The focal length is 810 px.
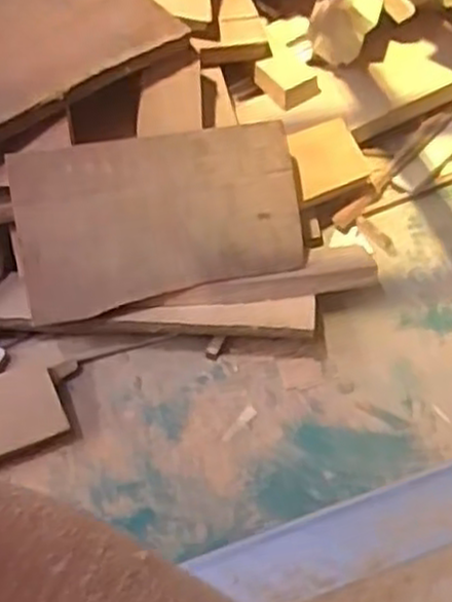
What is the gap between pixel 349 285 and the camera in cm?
129.4

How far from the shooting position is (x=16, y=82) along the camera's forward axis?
1.193 m

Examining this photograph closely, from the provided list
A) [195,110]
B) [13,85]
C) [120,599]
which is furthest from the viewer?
[195,110]

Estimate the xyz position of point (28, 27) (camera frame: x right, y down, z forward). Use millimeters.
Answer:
(-299, -413, 1206)

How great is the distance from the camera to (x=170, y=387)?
128.4 centimetres

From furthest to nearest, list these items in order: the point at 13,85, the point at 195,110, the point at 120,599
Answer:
the point at 195,110 > the point at 13,85 > the point at 120,599

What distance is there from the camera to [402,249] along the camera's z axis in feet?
4.726

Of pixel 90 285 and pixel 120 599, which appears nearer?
pixel 120 599

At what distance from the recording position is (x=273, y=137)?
1.235 metres

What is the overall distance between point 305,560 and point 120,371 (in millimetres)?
974

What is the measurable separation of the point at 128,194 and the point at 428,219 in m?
0.557

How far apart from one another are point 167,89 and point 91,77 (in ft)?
0.476

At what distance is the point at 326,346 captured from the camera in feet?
4.224

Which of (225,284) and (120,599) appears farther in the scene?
(225,284)

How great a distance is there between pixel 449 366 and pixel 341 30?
0.616m

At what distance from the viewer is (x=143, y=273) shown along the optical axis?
126.2 centimetres

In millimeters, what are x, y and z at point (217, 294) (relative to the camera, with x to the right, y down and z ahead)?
(-14, -11, 1279)

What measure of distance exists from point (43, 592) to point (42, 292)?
1.070 metres

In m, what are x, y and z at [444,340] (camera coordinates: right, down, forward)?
(0.357, 0.065, 1.345)

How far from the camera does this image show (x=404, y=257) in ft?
4.708

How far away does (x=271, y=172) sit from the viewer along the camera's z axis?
1.254 metres

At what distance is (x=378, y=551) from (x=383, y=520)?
0.014 metres
